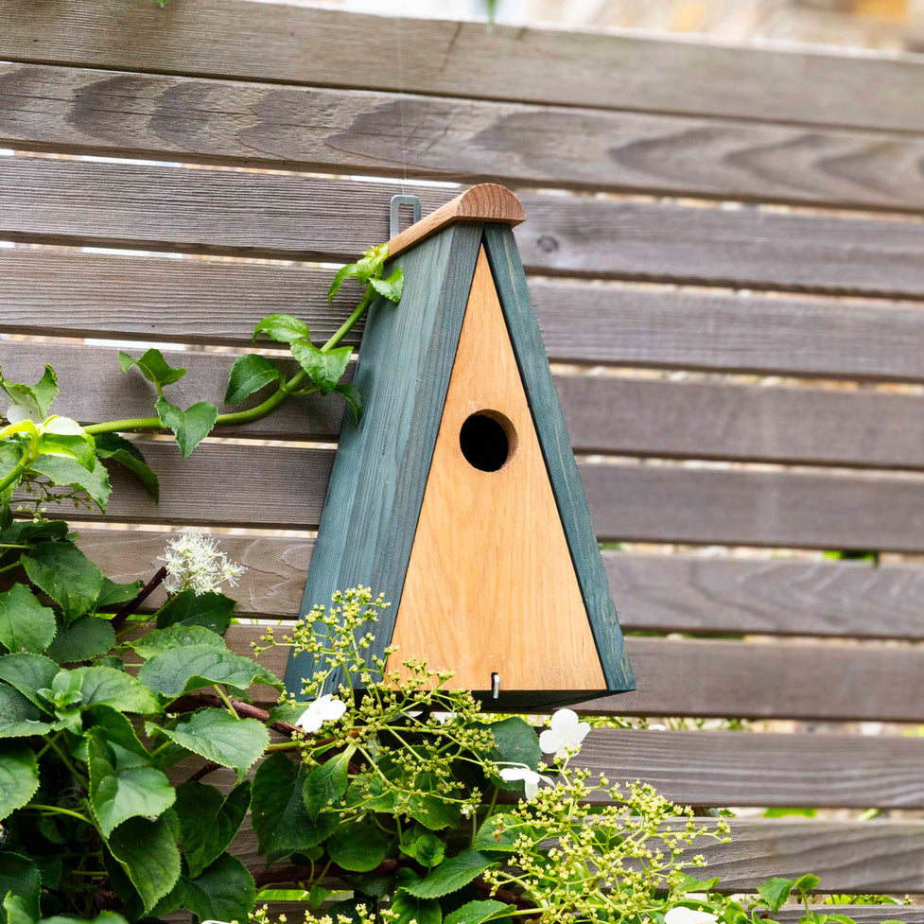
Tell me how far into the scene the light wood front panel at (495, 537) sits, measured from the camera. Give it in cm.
82.0
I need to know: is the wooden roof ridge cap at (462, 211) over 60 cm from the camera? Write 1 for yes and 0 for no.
1
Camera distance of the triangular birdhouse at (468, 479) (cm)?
82.6
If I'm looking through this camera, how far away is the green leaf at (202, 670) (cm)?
77.2
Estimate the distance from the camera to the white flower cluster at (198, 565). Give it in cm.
87.1
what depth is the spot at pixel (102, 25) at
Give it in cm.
97.1
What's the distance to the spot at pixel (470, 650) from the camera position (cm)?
80.5
